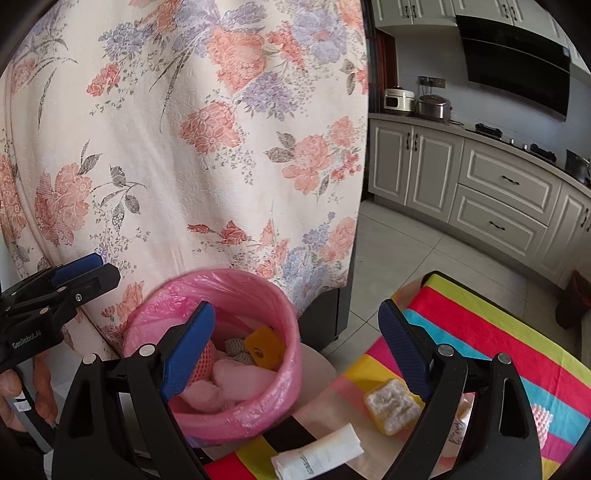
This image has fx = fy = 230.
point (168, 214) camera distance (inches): 11.3
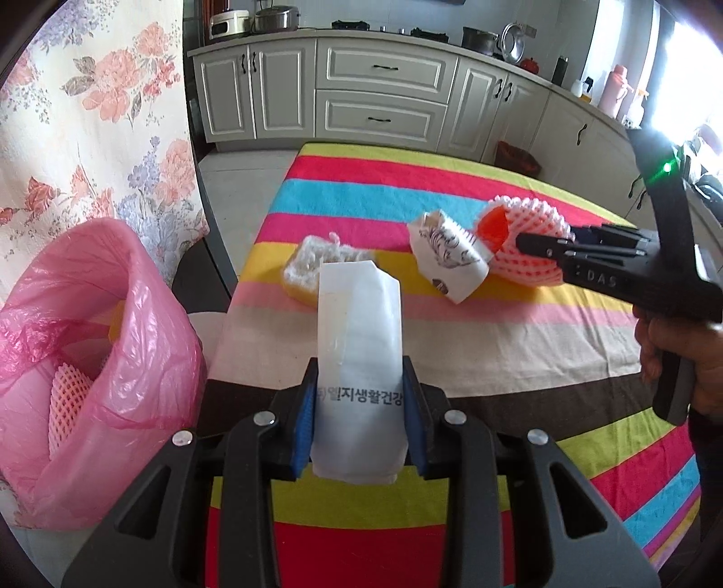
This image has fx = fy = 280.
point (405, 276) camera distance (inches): 9.1
